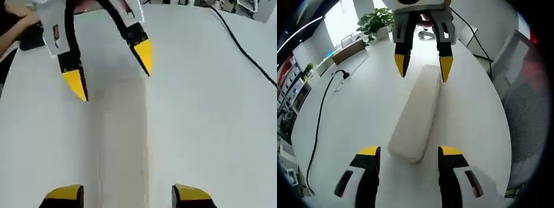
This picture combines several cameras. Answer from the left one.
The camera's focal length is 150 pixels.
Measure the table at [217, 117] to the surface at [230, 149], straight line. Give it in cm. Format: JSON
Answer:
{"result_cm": 5.4}
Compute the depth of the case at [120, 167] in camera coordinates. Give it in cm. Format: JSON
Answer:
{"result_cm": 17.5}
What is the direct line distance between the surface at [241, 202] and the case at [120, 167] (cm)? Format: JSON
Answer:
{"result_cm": 19.0}
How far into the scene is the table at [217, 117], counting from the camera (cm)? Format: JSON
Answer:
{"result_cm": 21.4}
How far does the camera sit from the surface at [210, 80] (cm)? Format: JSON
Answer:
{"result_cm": 24.8}
